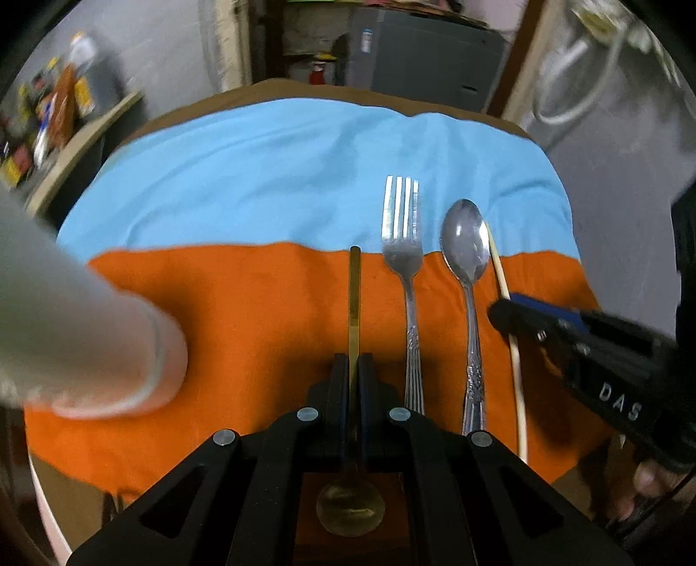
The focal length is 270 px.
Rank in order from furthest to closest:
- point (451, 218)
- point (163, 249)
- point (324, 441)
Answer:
point (451, 218) → point (163, 249) → point (324, 441)

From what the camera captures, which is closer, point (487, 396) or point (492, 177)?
point (487, 396)

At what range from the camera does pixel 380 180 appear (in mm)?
172

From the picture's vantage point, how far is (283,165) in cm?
16.6

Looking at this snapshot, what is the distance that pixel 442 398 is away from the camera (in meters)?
0.119

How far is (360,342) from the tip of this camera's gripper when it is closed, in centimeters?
1.3

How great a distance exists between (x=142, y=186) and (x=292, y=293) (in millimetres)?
156

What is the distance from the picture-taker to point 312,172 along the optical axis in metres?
0.168

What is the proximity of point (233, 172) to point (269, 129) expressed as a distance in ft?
0.161

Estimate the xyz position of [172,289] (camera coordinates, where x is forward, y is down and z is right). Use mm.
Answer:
(125, -3, -98)

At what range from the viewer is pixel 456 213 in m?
0.158

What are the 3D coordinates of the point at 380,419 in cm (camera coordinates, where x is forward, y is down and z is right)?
(7.8, 4.0, 1.0)

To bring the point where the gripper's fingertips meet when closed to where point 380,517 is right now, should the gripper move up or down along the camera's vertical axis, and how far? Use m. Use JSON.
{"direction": "down", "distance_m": 0.057}

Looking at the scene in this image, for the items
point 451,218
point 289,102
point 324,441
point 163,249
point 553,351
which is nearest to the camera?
point 324,441

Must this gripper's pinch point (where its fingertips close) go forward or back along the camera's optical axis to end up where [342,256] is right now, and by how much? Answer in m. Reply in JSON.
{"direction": "forward", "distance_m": 0.019}

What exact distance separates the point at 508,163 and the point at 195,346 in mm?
279

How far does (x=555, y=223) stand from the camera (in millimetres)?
188

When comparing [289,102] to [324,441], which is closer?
[324,441]

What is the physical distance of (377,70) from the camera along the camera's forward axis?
2.156 ft

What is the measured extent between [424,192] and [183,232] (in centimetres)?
16.1

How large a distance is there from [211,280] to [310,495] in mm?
118

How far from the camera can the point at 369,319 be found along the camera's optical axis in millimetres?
133

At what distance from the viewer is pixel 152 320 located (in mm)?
94

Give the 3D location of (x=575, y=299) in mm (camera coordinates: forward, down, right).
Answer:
(157, 4, 180)

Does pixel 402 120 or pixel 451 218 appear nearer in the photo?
pixel 451 218

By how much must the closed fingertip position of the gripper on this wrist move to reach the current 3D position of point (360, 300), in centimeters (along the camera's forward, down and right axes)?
(0.8, -3.2, 0.6)

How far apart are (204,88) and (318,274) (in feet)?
1.913
